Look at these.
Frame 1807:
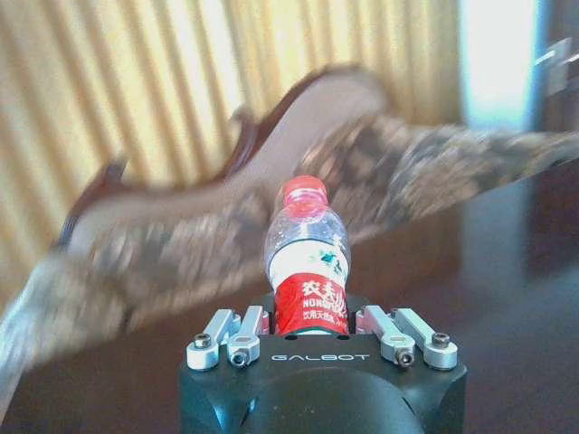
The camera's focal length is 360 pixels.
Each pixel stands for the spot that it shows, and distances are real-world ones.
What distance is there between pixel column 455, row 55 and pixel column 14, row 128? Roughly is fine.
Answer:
2.3 m
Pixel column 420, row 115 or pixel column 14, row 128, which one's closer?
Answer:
pixel column 14, row 128
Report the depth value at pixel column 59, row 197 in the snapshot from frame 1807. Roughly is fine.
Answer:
1.5 m
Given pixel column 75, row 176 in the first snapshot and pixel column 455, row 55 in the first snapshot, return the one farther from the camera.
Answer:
pixel column 455, row 55 in the first snapshot
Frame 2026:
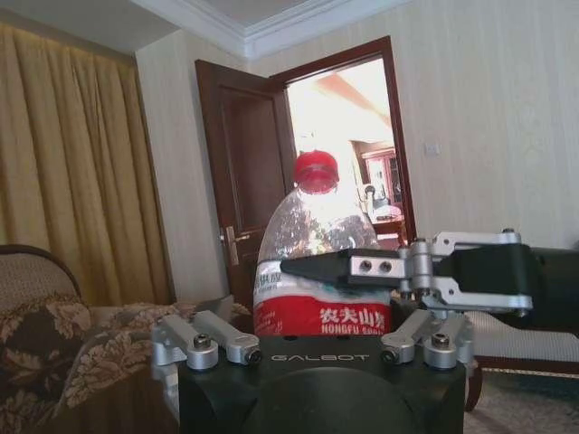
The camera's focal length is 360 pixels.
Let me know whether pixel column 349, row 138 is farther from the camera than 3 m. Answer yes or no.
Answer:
no
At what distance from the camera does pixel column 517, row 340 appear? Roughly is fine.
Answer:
1.6 m
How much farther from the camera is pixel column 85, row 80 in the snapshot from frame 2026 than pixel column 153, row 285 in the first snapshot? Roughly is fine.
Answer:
1.3 m
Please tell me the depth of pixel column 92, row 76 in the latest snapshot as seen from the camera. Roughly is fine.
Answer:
2.5 m
